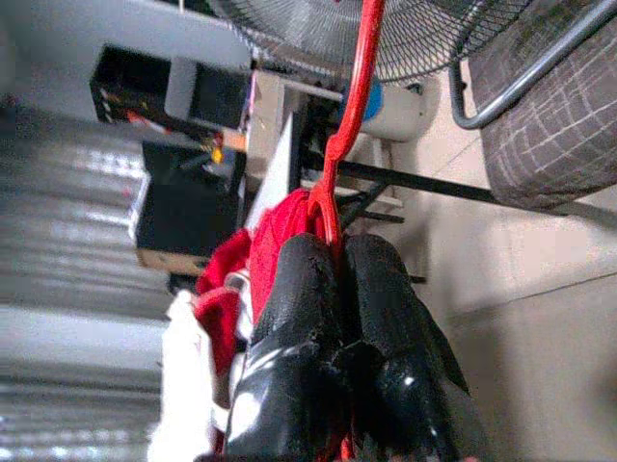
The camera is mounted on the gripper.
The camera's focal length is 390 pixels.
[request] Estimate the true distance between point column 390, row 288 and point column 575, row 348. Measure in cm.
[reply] Approx. 98.4 cm.
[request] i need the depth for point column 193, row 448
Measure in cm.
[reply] Approx. 56.2 cm.
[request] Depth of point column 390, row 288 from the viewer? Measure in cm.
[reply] Approx. 7.0 cm.
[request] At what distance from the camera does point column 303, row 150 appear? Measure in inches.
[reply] Approx. 28.8 in.
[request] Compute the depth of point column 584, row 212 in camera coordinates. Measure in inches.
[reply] Approx. 33.1 in.
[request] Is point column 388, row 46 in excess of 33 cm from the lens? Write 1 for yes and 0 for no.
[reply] 1
